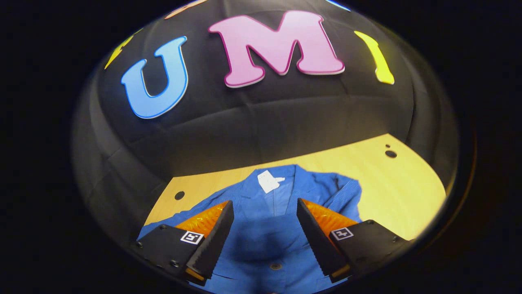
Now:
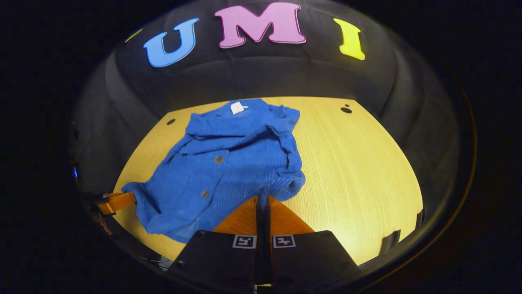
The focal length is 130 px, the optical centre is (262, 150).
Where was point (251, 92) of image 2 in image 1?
[280, 152]
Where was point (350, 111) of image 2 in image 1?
[395, 154]
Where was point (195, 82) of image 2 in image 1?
[200, 143]
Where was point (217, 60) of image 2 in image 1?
[227, 109]
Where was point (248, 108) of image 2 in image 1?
[284, 181]
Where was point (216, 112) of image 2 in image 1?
[240, 190]
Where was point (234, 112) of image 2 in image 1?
[266, 189]
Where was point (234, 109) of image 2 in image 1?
[264, 184]
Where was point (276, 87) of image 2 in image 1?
[312, 142]
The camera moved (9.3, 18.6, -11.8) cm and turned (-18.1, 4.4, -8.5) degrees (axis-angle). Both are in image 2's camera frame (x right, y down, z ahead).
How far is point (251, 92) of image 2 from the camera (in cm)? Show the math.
Same point in image 1: (280, 152)
Lens distortion: too large to triangulate
Depth ≈ 56.5 cm
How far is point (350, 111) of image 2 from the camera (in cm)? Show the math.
Same point in image 1: (395, 154)
Lens distortion: too large to triangulate
Depth ≈ 45.9 cm
